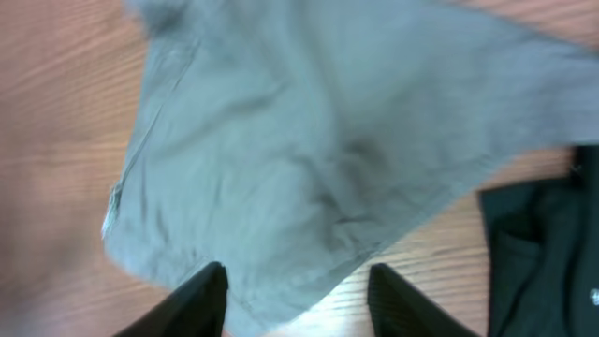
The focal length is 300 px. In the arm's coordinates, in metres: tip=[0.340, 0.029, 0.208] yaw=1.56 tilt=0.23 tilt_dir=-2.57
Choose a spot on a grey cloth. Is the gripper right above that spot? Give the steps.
Grey cloth: pixel (335, 110)
Spot straight below the gripper: (326, 151)
Gap right in the image ≈ 0.008 m
Gap up in the image ≈ 0.041 m
Image right, in the arm's axes = (cos(yaw), sin(yaw)) = (cos(1.56), sin(1.56)) = (0.011, 1.000)
Image up, in the arm's axes = (-sin(yaw), cos(yaw)) = (-1.000, 0.011)
Move = gap right × image right + gap up × image up = 0.008 × (0.011, 1.000) + 0.041 × (-1.000, 0.011) = (-0.041, 0.008) m
Goal = tip + move = (0.340, 0.029) + (-0.041, 0.008) = (0.299, 0.037) m
Distance to move = √((-0.041)² + 0.008²) = 0.042 m
Lined up (within 0.02 m)? 0.042 ≥ 0.02, so no
